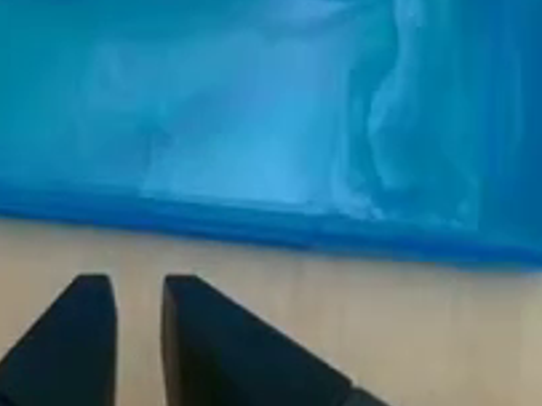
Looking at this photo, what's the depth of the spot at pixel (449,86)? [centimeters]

14.5 centimetres

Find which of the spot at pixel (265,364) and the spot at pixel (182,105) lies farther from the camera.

the spot at pixel (182,105)

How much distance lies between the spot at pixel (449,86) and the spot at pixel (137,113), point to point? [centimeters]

4.9 centimetres

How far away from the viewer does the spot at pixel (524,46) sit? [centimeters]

14.9 centimetres

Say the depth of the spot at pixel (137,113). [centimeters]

13.6 centimetres

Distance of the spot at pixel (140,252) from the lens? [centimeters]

14.2 centimetres

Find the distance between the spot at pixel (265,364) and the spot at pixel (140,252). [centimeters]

6.4 centimetres

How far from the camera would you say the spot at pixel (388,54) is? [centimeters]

14.4 centimetres

